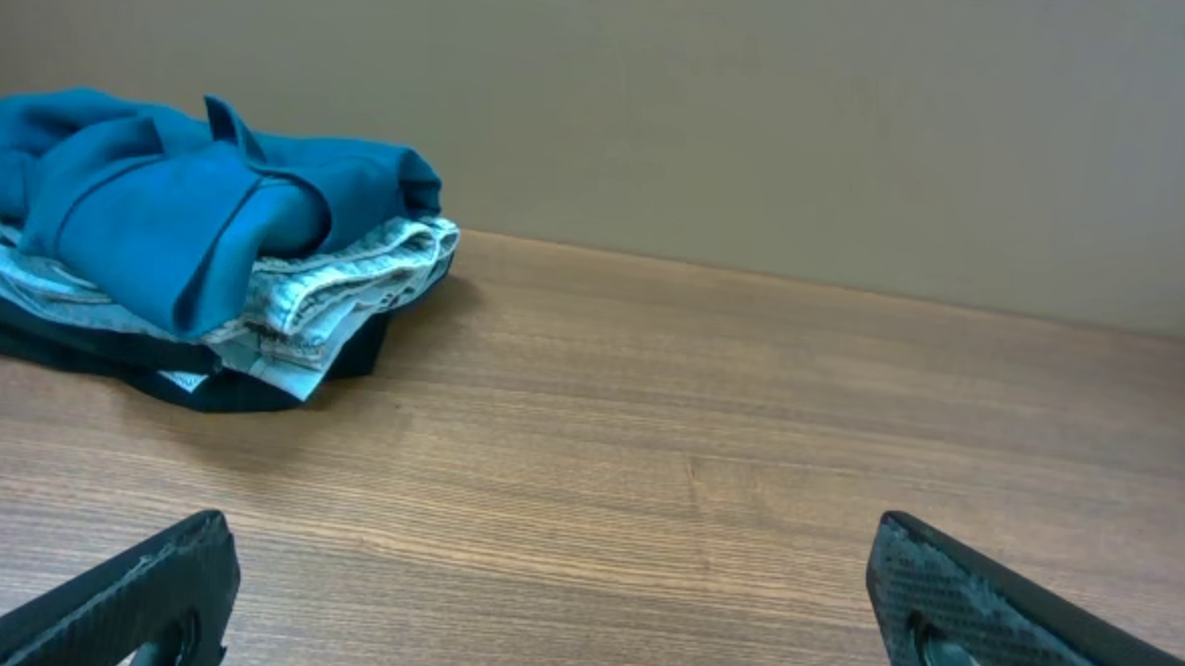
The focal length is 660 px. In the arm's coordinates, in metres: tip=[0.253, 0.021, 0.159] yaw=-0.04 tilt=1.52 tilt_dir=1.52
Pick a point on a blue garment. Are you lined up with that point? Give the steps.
Blue garment: pixel (150, 196)
Where the gripper would land if lowered vertically: below the picture
Offset right in the picture: about -0.192 m
Offset up in the picture: about 0.236 m
Picture right, in the arm's axes = (cos(yaw), sin(yaw)) = (cos(-0.04), sin(-0.04)) = (0.999, -0.040)
Picture up, in the arm's axes = (-sin(yaw), cos(yaw)) = (0.040, 0.999)
Move = offset right * picture right + offset up * picture up = -0.192 * (0.999, -0.040) + 0.236 * (0.040, 0.999) = (-0.182, 0.243) m
Goal = tip + move = (0.253, 0.021) + (-0.182, 0.243) = (0.071, 0.264) m
Distance to move = sqrt((-0.182)^2 + 0.243^2) = 0.304 m
Lined up (within 0.02 m)? 0.304 >= 0.02, so no
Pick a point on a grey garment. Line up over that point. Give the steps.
Grey garment: pixel (317, 297)
Where the gripper would land if lowered vertically: below the picture
Offset right in the picture: about -0.113 m
Offset up in the picture: about 0.238 m
Picture right, in the arm's axes = (cos(yaw), sin(yaw)) = (cos(-0.04), sin(-0.04)) = (0.999, -0.040)
Picture up, in the arm's axes = (-sin(yaw), cos(yaw)) = (0.040, 0.999)
Move = offset right * picture right + offset up * picture up = -0.113 * (0.999, -0.040) + 0.238 * (0.040, 0.999) = (-0.103, 0.242) m
Goal = tip + move = (0.253, 0.021) + (-0.103, 0.242) = (0.150, 0.263) m
Distance to move = sqrt((-0.103)^2 + 0.242^2) = 0.263 m
Lined up to begin with (within 0.02 m)? 0.263 >= 0.02, so no
